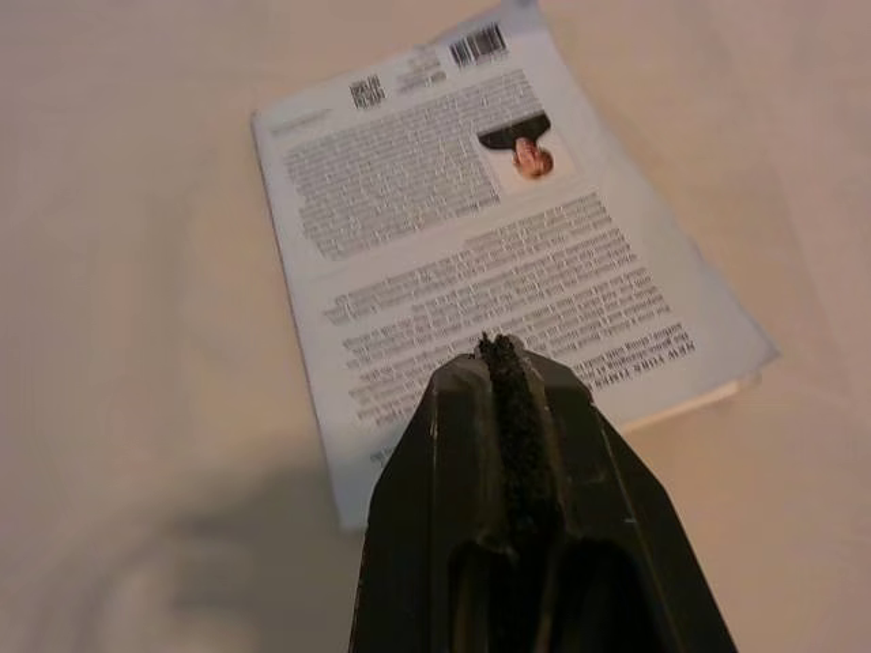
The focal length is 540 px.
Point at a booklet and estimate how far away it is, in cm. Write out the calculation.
Position in the image: (455, 196)
Edges: (294, 314), (651, 187)
Apparent size = sqrt((651 - 294)^2 + (314 - 187)^2) = 379 px
Physical size: about 14.7 cm
Depth = focal length * physical size / apparent size = 540 * 14.7 / 379 = 20.9 cm
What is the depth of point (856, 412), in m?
0.176
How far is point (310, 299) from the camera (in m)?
0.209
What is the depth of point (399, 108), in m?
0.245
